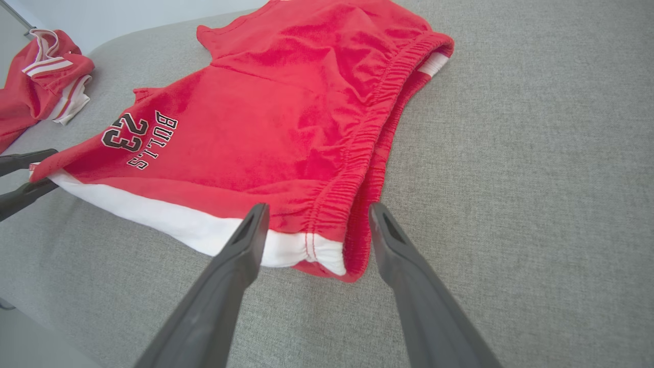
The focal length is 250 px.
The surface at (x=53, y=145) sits 30 cm from the camera.
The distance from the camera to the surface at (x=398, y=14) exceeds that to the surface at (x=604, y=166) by 6 cm.
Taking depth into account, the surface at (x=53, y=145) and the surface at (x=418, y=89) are 42 cm apart.
